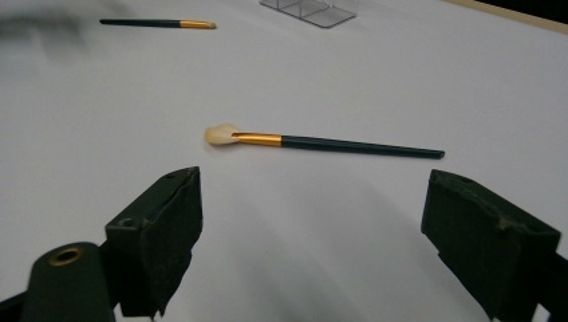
[INFO] which farther the surface at [200, 306] or the surface at [494, 36]: the surface at [494, 36]
[INFO] which farther the surface at [413, 24] or the surface at [73, 141]: the surface at [413, 24]
[INFO] which farther the surface at [385, 270] or the surface at [186, 231]: the surface at [385, 270]
[INFO] the surface at [178, 188] depth value: 7.8 cm
[INFO] the surface at [494, 36] to the surface at [413, 24] straight line: 8.4 cm
